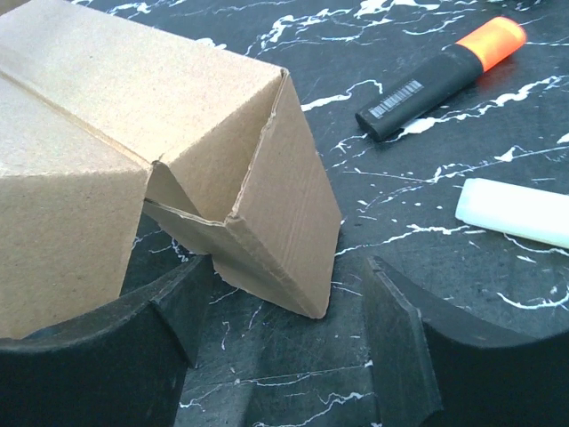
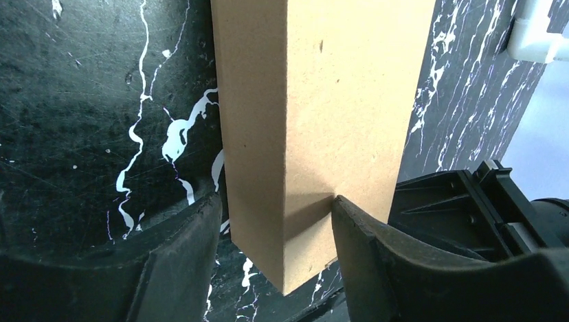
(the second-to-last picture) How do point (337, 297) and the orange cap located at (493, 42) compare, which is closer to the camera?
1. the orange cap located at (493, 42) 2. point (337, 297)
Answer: 2
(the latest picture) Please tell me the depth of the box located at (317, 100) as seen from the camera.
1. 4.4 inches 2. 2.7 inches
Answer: 1
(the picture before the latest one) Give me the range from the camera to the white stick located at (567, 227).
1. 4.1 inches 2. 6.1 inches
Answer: 2
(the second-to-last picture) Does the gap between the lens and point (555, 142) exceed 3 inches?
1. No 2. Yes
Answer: 2
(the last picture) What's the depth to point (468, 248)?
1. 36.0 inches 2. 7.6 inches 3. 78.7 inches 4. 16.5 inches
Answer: 2
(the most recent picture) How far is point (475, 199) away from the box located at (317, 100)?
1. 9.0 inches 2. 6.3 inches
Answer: 2
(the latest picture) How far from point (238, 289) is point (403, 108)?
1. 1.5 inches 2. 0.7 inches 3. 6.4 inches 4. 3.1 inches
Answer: 3
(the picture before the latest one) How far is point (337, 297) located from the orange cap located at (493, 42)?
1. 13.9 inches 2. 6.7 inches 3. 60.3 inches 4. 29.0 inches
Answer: 2
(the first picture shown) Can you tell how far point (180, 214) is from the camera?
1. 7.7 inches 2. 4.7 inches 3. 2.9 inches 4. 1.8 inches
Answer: 2
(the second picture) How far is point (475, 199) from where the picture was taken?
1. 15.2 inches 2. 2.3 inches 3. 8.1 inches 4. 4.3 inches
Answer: 3
